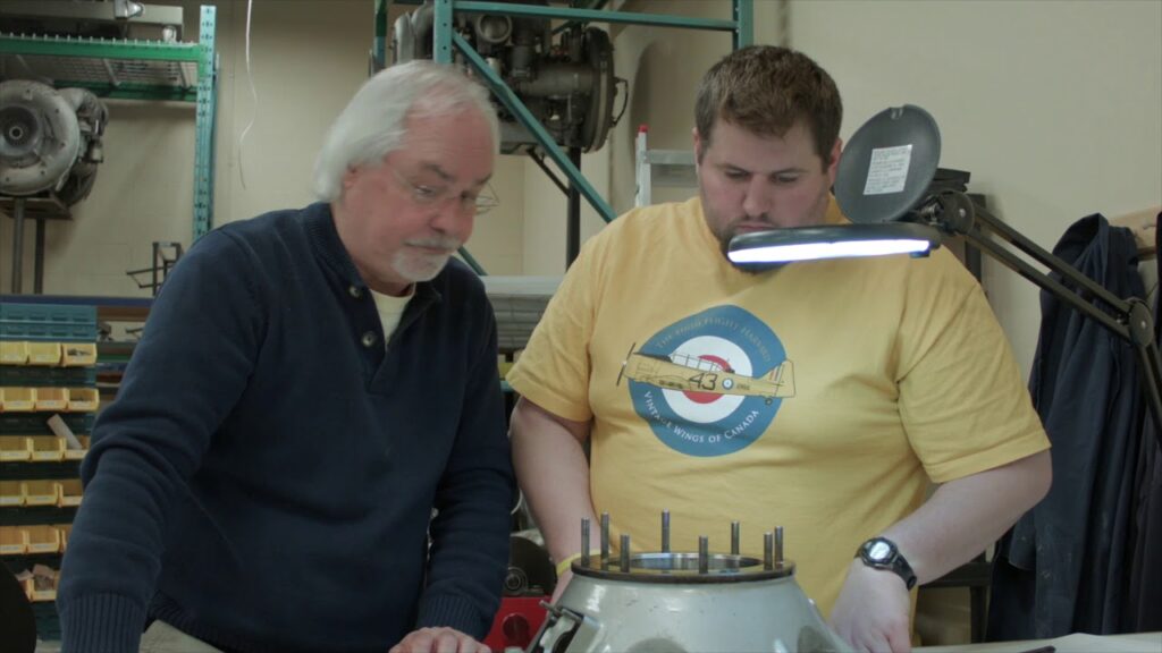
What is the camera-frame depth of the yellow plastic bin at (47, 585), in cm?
344.1
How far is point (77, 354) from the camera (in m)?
3.520
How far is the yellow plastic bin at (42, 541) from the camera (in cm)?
347.5
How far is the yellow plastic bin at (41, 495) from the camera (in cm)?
349.8
